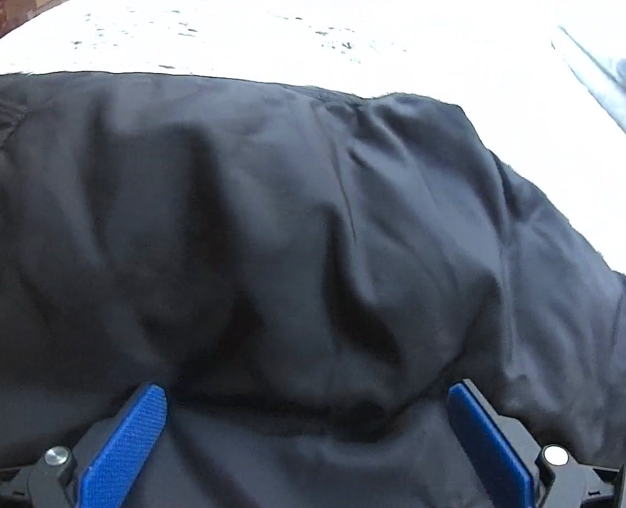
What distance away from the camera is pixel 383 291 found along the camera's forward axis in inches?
4.22

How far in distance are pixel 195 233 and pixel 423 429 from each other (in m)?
0.104

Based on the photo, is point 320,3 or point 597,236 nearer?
point 597,236

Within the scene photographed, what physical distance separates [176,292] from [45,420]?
6.7 centimetres

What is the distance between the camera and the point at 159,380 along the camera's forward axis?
10.2 centimetres

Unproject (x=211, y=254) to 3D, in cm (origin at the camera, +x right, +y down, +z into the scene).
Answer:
(-3.1, 0.0, 10.2)

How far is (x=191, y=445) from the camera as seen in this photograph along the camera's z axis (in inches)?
3.85

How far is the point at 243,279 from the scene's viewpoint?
101 millimetres

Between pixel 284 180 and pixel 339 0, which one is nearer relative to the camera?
pixel 284 180

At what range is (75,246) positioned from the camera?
0.087m

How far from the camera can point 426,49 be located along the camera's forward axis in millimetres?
441

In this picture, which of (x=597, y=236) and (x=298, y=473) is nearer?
(x=298, y=473)

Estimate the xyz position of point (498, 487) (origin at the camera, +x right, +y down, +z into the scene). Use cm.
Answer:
(4.8, 5.7, 6.3)

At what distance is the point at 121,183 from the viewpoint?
97 millimetres

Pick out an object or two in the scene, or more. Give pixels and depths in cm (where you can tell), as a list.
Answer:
- black pants [278,237]
- quilted mattress [362,25]: 42.3 cm

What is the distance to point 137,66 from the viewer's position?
0.244m

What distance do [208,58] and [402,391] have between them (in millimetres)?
304

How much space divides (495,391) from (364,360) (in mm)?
54
